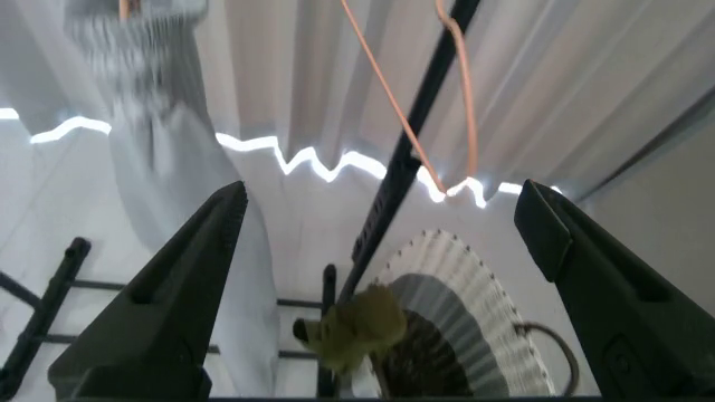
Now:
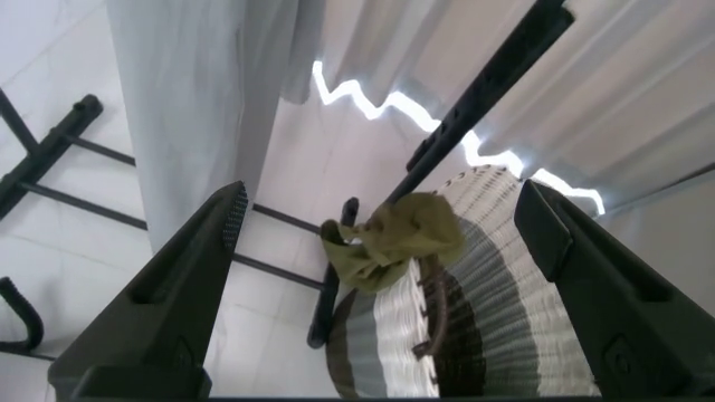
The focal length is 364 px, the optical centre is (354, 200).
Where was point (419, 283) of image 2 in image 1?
[373, 369]
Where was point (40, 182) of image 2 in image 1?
[50, 331]
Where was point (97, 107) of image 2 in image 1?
[85, 248]
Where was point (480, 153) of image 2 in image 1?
[442, 188]
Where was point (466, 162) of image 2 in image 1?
[430, 199]
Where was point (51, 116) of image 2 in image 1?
[47, 268]
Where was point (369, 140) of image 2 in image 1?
[334, 202]
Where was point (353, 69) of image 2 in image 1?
[304, 139]
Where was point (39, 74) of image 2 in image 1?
[29, 230]
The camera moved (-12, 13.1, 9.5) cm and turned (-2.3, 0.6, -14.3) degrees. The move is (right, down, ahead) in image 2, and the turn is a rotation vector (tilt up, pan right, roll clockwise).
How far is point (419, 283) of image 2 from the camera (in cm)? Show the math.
Same point in image 1: (373, 369)
Lens distortion: small
With the camera's turn undone = (373, 369) rotated by (2.3, -0.6, 14.3) degrees = (329, 351)
Shift in x = 329 − 419 = -90 px
Pixels from centre = 329 − 354 = -25 px
Depth = (focal length × move right − pixels from centre × move ahead) ÷ shift = (364 × (-12) − (-25) × 9.5) ÷ (-90) = (-4368 − (-237.5)) ÷ (-90) = -4130.5 ÷ (-90) = 45.9 cm
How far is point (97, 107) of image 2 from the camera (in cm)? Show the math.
Same point in image 1: (85, 248)
Lens distortion: small
With the camera's turn undone = (85, 248) rotated by (2.3, -0.6, 14.3) degrees = (78, 165)
Shift in y = 165 − 107 = 58 px
Pixels from centre = 165 − 200 = -35 px
Depth = (focal length × move down − pixels from centre × move ahead) ÷ shift = (364 × 13.1 − (-35) × 9.5) ÷ 58 = (4768.4 − (-332.5)) ÷ 58 = 5100.9 ÷ 58 = 87.9 cm
